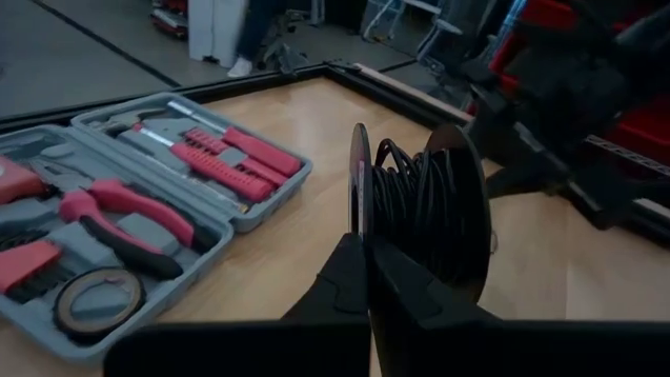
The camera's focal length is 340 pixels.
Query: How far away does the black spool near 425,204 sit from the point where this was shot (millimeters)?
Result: 127 mm
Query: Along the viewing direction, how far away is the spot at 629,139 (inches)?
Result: 60.0 in
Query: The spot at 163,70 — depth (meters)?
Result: 2.332 m
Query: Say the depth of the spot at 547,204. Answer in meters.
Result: 0.486 m
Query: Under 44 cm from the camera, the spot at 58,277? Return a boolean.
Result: true
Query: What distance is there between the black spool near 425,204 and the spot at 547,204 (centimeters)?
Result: 45.2 cm
